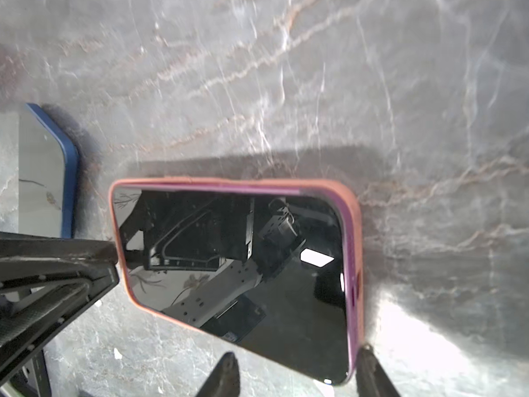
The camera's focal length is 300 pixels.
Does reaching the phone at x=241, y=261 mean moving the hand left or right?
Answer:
left
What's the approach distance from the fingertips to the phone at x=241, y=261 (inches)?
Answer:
1.6
